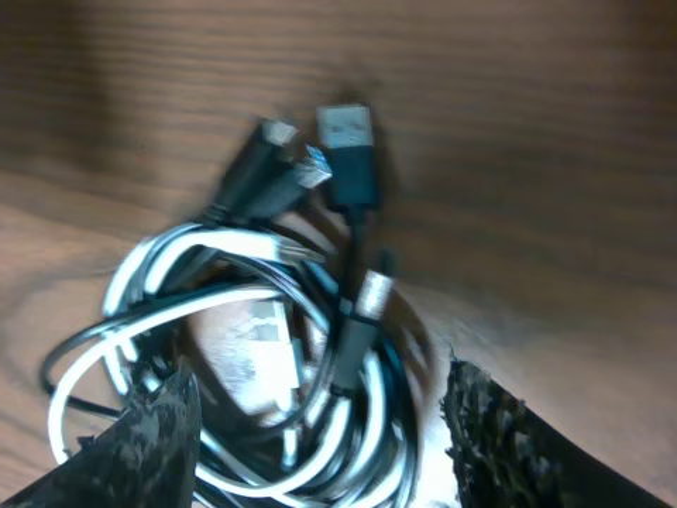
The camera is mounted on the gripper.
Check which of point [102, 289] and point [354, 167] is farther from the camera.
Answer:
point [102, 289]
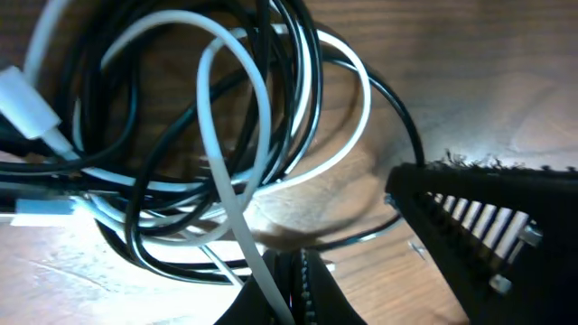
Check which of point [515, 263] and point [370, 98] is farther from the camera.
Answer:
point [370, 98]
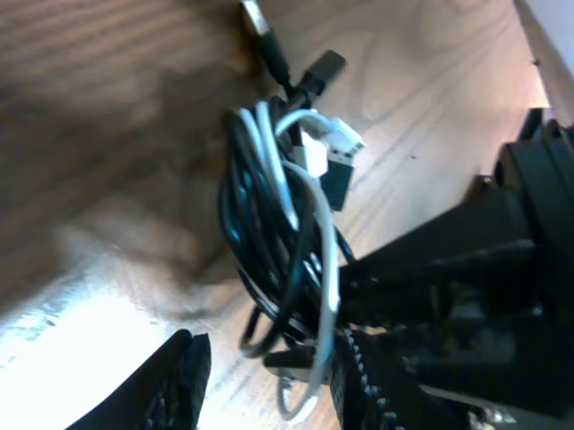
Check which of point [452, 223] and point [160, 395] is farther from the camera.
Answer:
point [452, 223]
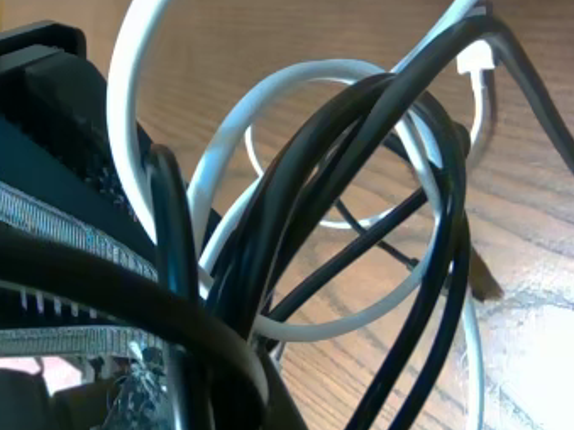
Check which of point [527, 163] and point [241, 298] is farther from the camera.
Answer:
point [527, 163]
